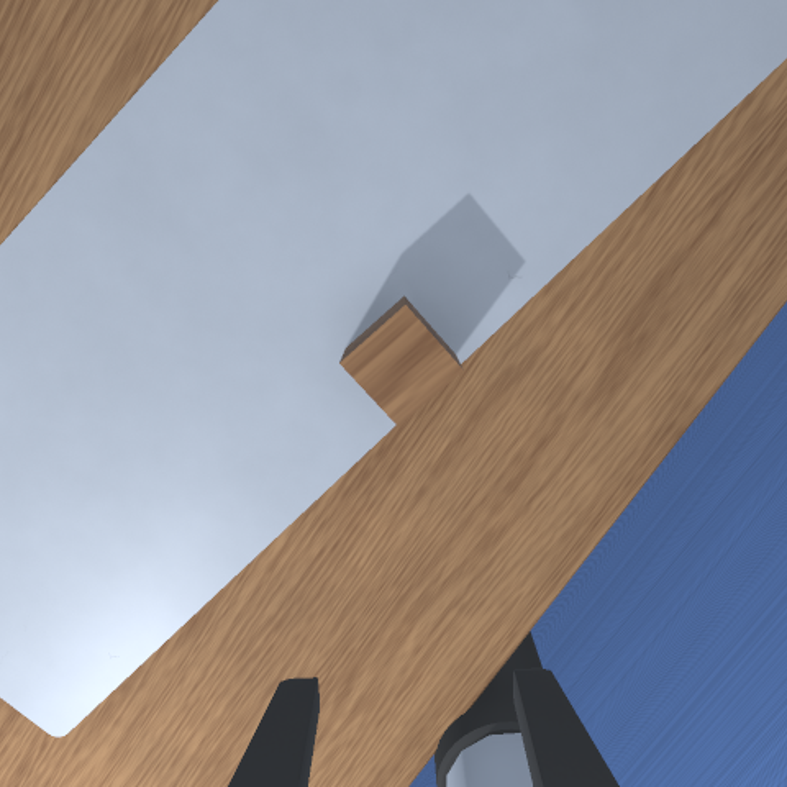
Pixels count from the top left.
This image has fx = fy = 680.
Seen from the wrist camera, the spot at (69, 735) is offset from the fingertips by 9 inches left.
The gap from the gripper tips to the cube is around 9 inches.
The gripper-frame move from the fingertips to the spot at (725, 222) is 7 inches right, 3 inches up and 11 inches forward.
